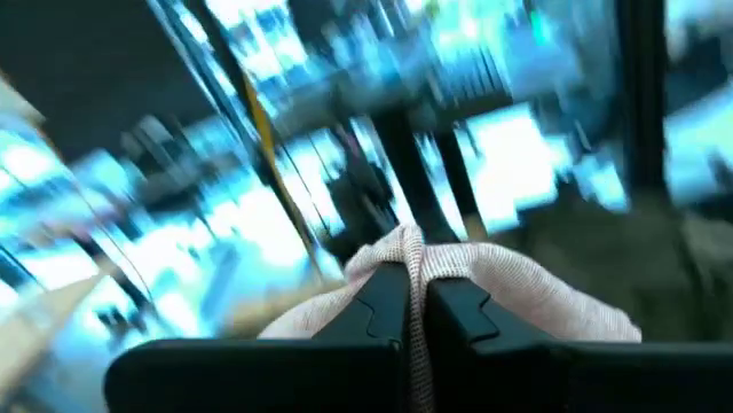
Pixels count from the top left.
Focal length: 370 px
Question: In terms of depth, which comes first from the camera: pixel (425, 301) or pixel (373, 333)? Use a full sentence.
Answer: In the comparison between pixel (425, 301) and pixel (373, 333), the closer to the camera is pixel (373, 333).

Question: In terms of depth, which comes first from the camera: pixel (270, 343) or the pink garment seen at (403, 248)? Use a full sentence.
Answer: In the comparison between pixel (270, 343) and the pink garment seen at (403, 248), the closer to the camera is pixel (270, 343).

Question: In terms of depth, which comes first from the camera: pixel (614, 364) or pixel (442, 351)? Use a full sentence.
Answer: In the comparison between pixel (614, 364) and pixel (442, 351), the closer to the camera is pixel (614, 364).

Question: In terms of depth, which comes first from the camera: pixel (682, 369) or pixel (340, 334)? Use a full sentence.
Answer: In the comparison between pixel (682, 369) and pixel (340, 334), the closer to the camera is pixel (682, 369).

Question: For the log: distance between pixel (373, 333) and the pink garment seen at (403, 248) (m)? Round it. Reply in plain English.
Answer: Straight-line distance, pixel (373, 333) to the pink garment seen at (403, 248): 0.04 meters.

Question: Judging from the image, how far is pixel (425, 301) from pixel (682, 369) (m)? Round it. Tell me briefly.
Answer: Going straight from pixel (425, 301) to pixel (682, 369) covers 0.06 meters.

